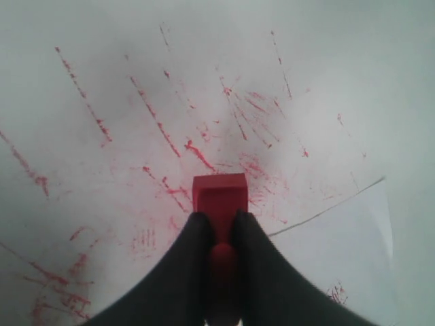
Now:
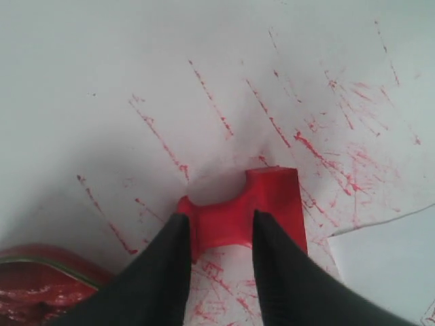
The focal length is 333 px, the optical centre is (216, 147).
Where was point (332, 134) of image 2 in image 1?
[225, 144]
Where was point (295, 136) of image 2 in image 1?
[186, 145]
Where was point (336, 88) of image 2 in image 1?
[231, 96]
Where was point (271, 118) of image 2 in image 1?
[159, 124]
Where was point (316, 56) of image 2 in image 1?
[211, 59]
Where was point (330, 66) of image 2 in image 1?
[226, 73]
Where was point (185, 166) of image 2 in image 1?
[44, 179]
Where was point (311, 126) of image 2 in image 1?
[204, 135]
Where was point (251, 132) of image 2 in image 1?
[134, 138]
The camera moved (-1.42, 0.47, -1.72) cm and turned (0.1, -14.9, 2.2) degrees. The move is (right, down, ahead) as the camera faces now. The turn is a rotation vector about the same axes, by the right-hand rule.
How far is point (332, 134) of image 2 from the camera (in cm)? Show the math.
Match in image 1: (225, 144)
Lens distortion: small
Corrected for the turn = (225, 144) rotated by (-0.1, 14.9, -2.2) degrees = (314, 142)
Shift in x = 314 - 332 = -18 px
Pixels from centre = 314 - 216 = 98 px
Depth = (focal length · move right - pixels from centre · move ahead) / shift = (333 · (-1.42) - 98 · (-1.72)) / (-18) = (-472.86 - (-168.56)) / (-18) = -304.3 / (-18) = 16.9 cm
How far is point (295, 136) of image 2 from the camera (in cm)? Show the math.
Match in image 1: (186, 145)
Lens distortion: small
Corrected for the turn = (186, 145) rotated by (-0.1, 14.9, -2.2) degrees = (273, 145)
Shift in x = 273 - 295 = -22 px
Pixels from centre = 273 - 216 = 57 px
Depth = (focal length · move right - pixels from centre · move ahead) / shift = (333 · (-1.42) - 57 · (-1.72)) / (-22) = (-472.86 - (-98.04)) / (-22) = -374.82 / (-22) = 17.0 cm
